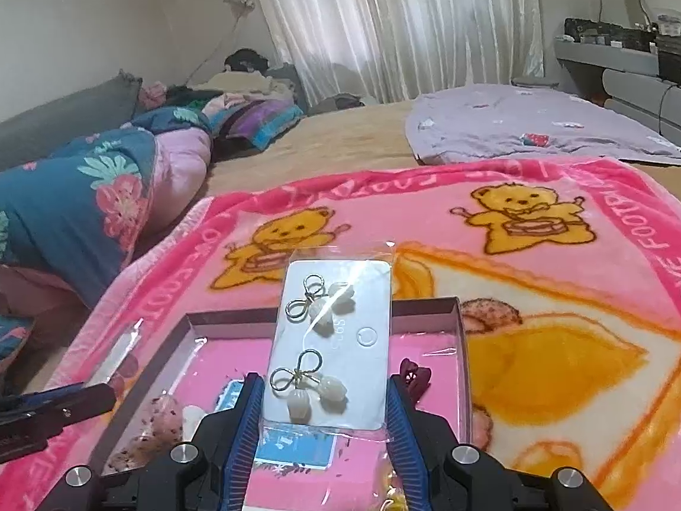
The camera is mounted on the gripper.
Seen from the camera, the box @ (462,356) lies at a depth of 27.1 cm.
Straight-line distance, the pink blanket @ (623,333) to the box @ (462,356): 17.3 cm.
From the image, the width of the earring card @ (331,356) is estimated at 4.0 cm.
In the comparison between the earring card @ (331,356) and the pink blanket @ (623,333), the closer to the camera is the earring card.
